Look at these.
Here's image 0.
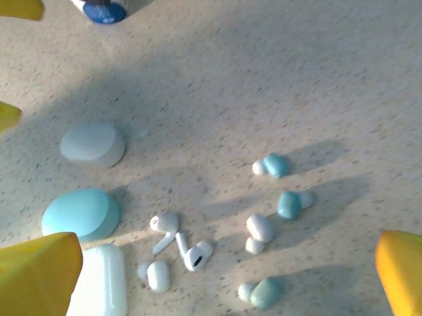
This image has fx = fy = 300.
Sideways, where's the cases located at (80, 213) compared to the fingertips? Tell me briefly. For the cases located at (80, 213): 11.4 centimetres left.
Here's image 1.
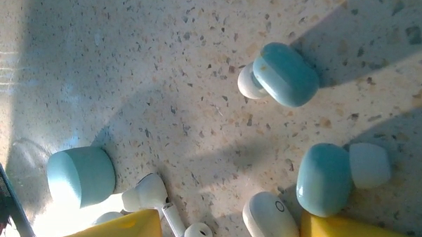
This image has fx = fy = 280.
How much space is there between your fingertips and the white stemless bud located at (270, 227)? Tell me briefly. Looks like 1.4 centimetres.
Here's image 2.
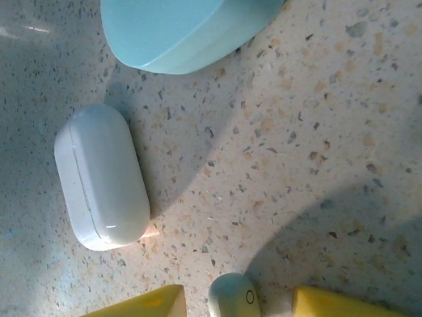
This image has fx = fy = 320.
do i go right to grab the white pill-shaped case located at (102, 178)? nope
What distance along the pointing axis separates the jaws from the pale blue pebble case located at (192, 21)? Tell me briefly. That'd be 1.6 centimetres.
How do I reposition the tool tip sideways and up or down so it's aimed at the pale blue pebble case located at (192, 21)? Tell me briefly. About 1.1 centimetres left and 7.3 centimetres up.
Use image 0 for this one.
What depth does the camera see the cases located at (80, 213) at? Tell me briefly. 23.1 centimetres.
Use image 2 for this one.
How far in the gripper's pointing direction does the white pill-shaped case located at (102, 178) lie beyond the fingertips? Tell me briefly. 3.9 centimetres or so.
